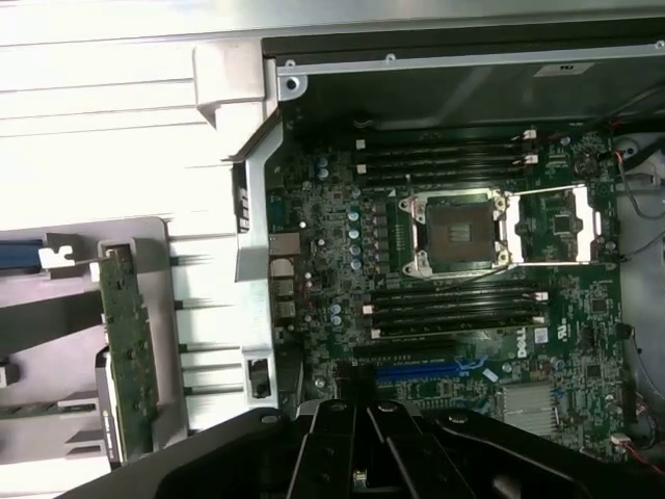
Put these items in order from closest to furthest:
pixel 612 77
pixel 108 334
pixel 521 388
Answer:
pixel 612 77 < pixel 108 334 < pixel 521 388

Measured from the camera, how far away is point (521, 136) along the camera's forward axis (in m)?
0.346

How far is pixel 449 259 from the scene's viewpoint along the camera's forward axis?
354mm

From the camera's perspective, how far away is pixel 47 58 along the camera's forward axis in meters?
0.361

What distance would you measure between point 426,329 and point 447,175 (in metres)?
0.133

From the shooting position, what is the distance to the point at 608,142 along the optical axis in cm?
35.9

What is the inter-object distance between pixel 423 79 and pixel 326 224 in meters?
0.154

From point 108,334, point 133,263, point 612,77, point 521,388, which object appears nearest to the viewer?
point 612,77

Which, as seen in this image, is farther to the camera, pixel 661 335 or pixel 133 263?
pixel 661 335

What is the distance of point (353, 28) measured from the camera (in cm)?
36.3

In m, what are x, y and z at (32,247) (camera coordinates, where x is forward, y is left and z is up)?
(0.314, 0.232, 0.005)

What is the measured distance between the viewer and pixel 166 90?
1.193 ft

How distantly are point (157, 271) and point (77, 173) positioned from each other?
115 millimetres

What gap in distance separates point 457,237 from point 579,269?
11.4 cm

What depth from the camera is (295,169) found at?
0.352 meters

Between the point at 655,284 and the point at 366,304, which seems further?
the point at 655,284

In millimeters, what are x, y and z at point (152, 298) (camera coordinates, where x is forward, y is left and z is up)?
(366, 161, -40)

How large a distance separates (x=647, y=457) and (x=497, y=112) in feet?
1.091

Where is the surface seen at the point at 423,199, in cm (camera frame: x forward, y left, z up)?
(35.4, -7.9, 4.8)

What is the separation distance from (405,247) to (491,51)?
17.8 cm

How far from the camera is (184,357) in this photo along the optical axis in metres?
0.371

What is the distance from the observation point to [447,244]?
1.160 ft

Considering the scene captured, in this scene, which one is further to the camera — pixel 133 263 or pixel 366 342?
pixel 366 342
